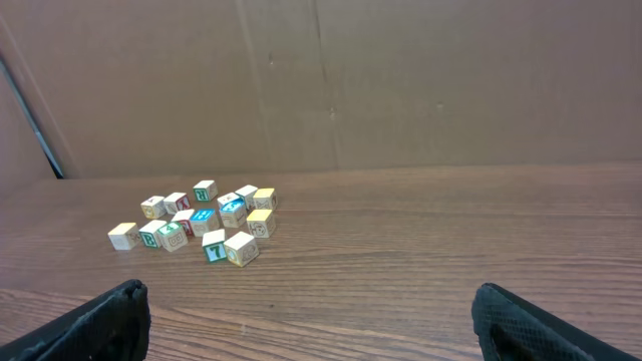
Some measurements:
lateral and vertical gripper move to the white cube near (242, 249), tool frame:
left: 9.7 cm / down: 18.0 cm
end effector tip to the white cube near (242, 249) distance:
33.5 cm
